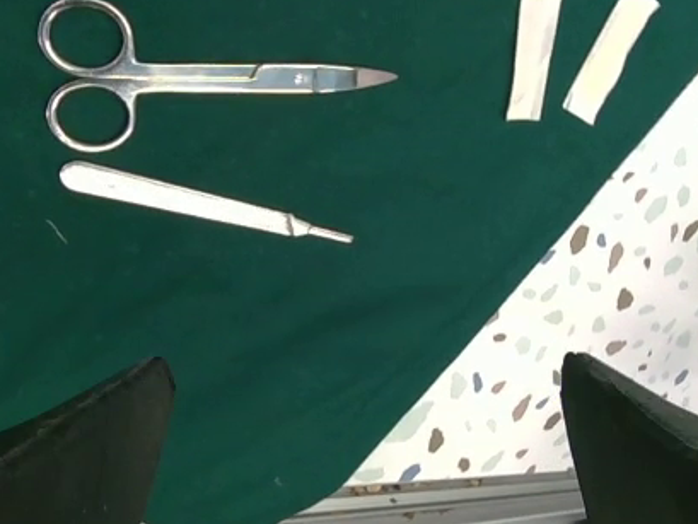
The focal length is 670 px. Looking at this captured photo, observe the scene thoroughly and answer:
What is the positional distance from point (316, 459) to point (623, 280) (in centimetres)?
22.8

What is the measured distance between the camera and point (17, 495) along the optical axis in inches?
3.57

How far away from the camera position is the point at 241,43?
9.79 inches

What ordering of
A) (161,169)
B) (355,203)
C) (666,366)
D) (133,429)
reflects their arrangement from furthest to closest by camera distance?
(666,366)
(355,203)
(161,169)
(133,429)

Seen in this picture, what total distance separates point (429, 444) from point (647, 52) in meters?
0.256

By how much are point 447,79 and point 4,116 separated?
0.176 meters

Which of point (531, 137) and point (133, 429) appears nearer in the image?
point (133, 429)

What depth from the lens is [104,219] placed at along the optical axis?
9.96 inches

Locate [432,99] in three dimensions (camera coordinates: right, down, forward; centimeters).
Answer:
(3.8, -7.3, 29.6)

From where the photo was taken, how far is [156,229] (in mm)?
264

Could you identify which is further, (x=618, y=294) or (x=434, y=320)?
(x=618, y=294)

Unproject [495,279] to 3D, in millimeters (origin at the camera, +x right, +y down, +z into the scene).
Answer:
(81, 9, 362)

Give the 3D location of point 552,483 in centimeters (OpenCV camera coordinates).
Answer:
(15.3, 16.7, 49.0)

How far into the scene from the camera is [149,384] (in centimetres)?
13.8

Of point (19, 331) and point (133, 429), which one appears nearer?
point (133, 429)

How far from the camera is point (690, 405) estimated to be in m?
0.543

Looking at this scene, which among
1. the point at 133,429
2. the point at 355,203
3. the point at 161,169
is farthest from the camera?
the point at 355,203

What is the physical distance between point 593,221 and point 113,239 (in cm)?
26.7

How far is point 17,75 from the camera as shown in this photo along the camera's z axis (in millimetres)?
221

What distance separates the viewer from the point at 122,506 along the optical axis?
0.123 meters

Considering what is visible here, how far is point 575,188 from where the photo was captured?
0.362m

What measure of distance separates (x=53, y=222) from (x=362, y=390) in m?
0.174

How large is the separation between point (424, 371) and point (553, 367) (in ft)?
0.365
